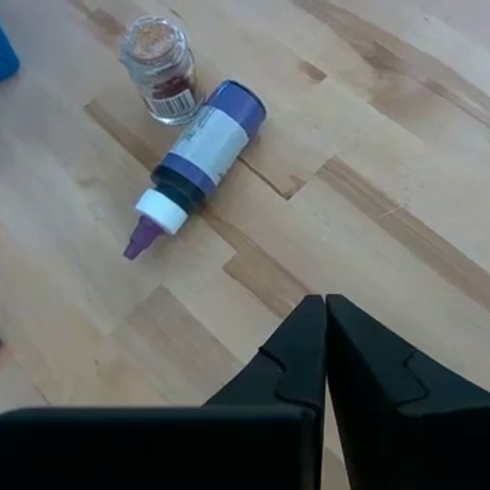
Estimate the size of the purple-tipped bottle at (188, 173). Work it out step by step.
Real size ≈ 12.1 cm
Edges: (127, 257), (250, 91)
Apparent size = √((250 − 127)² + (257 − 91)²) = 207 px
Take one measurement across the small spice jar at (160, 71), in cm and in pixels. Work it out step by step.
Real size ≈ 3.7 cm
Edges: (136, 85), (191, 54)
Apparent size = √((191 − 136)² + (85 − 54)²) = 63 px
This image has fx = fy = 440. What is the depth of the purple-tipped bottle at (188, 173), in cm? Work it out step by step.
Depth = focal length × real size / apparent size = 440 × 12.1 / 207 = 25.7 cm
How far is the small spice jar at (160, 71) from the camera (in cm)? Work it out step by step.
Depth = focal length × real size / apparent size = 440 × 3.7 / 63 = 25.8 cm
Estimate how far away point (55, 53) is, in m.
0.323
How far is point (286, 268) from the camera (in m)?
0.260
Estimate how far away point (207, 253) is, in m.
0.265
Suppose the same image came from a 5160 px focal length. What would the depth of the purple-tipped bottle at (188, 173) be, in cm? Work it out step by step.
Depth = focal length × real size / apparent size = 5160 × 12.1 / 207 = 301.6 cm
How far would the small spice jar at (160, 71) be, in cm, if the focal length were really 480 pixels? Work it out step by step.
Depth = focal length × real size / apparent size = 480 × 3.7 / 63 = 28.2 cm
